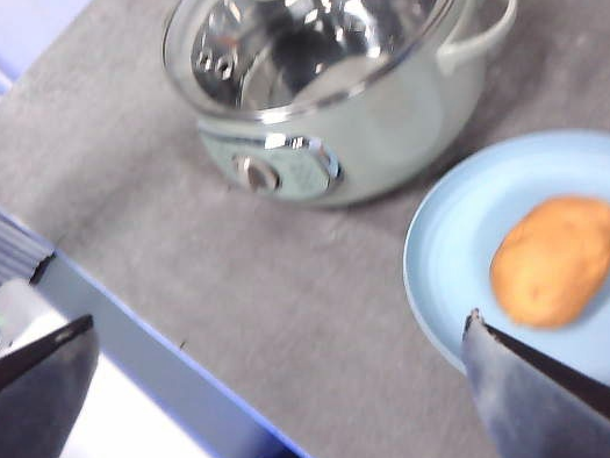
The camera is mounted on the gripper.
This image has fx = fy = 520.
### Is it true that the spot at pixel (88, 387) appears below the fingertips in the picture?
yes

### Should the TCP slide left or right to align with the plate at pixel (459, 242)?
right

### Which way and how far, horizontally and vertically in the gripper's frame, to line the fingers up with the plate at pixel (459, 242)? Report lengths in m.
right 0.135; down 0.081

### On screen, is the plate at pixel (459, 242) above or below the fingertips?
above

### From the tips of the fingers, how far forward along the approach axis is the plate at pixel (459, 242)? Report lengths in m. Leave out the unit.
0.251

